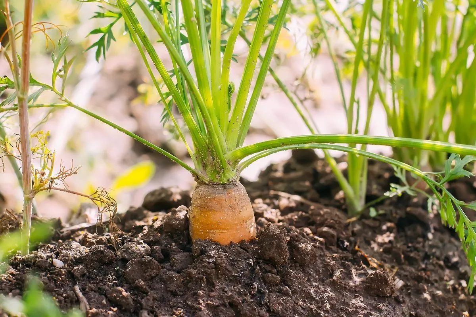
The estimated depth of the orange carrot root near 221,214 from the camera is 39.0cm.
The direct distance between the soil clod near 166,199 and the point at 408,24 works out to 21.5cm.
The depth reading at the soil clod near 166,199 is 48.0cm.
